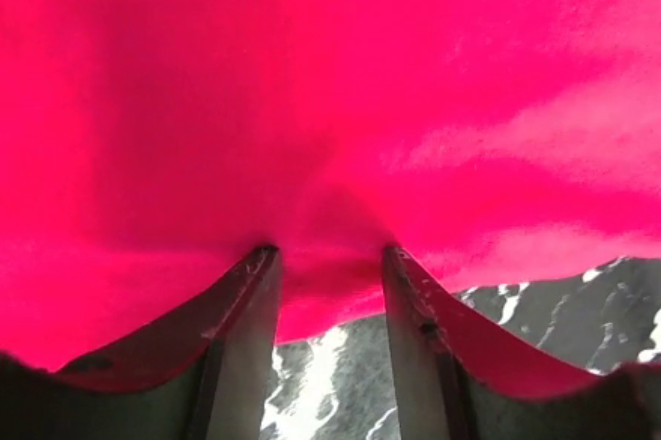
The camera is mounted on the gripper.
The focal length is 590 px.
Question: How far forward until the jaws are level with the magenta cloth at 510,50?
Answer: Approx. 3.0 cm.

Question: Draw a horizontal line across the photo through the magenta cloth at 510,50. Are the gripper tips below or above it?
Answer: Below.

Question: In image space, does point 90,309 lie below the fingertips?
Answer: Yes.

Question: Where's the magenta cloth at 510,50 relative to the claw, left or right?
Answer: Right.

